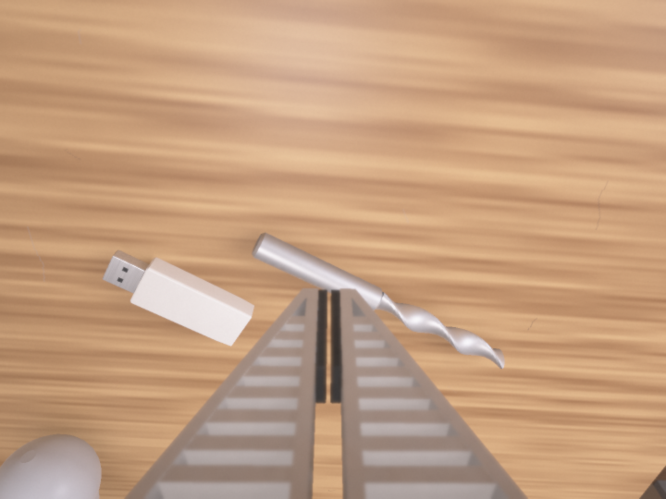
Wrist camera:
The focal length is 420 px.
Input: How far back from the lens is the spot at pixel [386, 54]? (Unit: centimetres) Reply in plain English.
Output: I'd estimate 12 cm.
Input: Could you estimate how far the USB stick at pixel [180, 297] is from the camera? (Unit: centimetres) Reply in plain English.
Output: 15 cm from the camera.
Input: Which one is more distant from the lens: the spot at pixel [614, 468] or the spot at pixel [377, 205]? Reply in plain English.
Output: It would be the spot at pixel [614, 468].
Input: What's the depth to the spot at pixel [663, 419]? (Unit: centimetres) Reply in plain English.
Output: Maybe 20 cm.
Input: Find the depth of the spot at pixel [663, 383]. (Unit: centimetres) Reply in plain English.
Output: Roughly 19 cm from the viewpoint.
